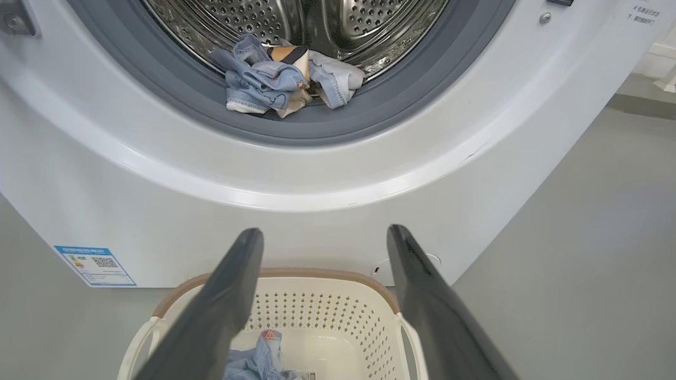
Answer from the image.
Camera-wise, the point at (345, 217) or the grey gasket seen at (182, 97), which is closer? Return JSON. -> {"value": "grey gasket seen at (182, 97)"}
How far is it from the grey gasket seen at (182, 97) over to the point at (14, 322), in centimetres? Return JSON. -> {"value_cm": 42.9}
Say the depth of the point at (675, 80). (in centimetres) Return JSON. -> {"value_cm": 108.5}
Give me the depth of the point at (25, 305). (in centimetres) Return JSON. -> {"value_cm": 41.5}
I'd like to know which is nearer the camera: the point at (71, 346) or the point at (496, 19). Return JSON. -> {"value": "point at (496, 19)"}
